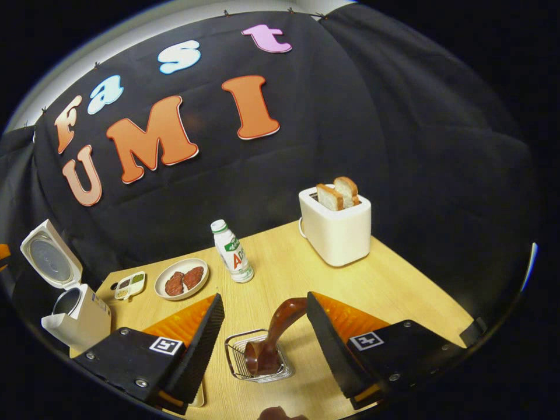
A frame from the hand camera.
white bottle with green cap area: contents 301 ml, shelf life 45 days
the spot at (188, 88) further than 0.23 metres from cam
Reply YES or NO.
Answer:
YES
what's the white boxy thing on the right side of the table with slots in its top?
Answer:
it's a toaster.
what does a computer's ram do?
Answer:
it temporarily holds the data and programs the computer is using so they can be reached quickly.
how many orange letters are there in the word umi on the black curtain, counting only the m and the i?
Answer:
there are two, the m and the i.
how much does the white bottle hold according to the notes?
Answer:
the notes say it holds 301 ml.
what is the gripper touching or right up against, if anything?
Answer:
its right jaw seems to be at the end of a shiny brown, curved thing that reaches into the wire basket.
